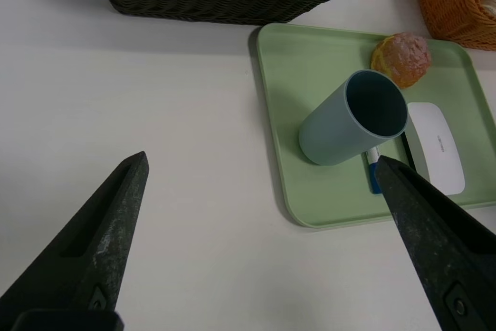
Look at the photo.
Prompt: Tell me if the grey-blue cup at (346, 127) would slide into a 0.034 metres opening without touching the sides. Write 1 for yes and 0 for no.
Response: 0

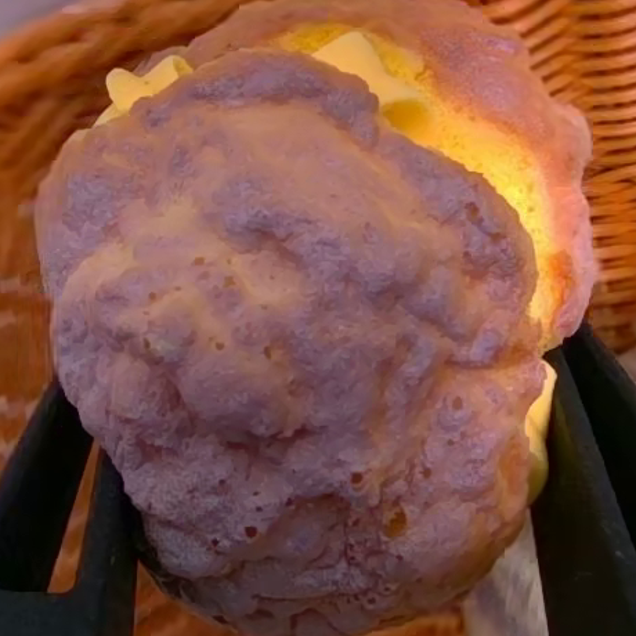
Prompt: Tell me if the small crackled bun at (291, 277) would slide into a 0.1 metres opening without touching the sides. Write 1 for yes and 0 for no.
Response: 1

